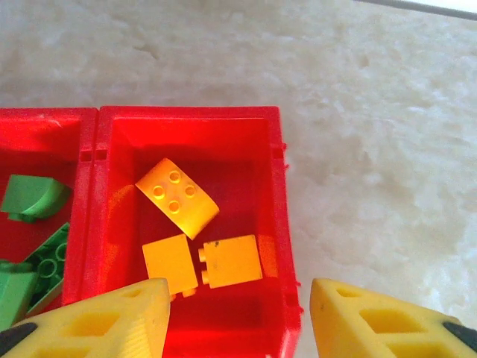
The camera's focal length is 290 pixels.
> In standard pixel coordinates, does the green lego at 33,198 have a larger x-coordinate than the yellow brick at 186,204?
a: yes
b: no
b: no
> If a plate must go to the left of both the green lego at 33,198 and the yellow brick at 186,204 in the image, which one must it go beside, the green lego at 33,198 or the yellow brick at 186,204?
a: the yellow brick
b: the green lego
b: the green lego
